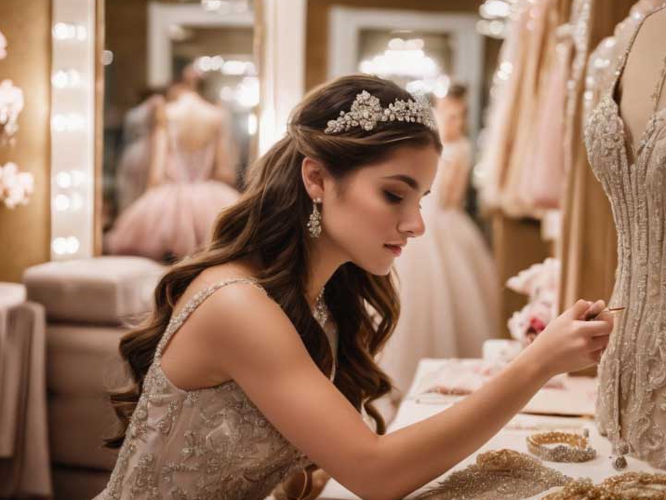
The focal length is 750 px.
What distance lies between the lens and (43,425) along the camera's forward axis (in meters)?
2.33

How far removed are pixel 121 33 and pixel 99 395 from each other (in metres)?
1.80

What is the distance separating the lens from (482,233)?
4.75 metres

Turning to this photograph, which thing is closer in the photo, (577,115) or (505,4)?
(577,115)

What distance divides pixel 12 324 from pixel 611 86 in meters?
1.66

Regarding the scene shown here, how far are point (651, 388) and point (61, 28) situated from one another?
6.93 ft

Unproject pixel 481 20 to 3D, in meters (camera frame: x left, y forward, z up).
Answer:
(-0.94, 4.74, 1.45)

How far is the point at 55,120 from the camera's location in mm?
2434

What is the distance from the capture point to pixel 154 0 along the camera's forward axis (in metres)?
3.78

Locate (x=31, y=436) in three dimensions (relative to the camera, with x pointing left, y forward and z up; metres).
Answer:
(0.91, 2.27, -0.56)

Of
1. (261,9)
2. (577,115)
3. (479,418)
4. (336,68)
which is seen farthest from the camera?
(336,68)

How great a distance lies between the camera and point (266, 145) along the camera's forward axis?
161 inches

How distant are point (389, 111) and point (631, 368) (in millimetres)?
621

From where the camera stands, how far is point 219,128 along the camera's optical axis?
3956mm

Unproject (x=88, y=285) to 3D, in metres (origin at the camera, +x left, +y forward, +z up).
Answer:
(0.85, 2.62, -0.12)

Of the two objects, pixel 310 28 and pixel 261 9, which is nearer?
pixel 261 9

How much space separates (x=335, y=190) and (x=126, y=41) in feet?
8.75

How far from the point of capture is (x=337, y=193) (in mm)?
1330

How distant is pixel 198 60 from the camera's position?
12.9 feet

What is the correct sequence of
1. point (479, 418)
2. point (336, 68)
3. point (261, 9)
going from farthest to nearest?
point (336, 68), point (261, 9), point (479, 418)

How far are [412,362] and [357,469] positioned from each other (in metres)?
2.74

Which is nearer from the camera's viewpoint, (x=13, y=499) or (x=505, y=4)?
(x=13, y=499)

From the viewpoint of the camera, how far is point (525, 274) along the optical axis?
2.41 m
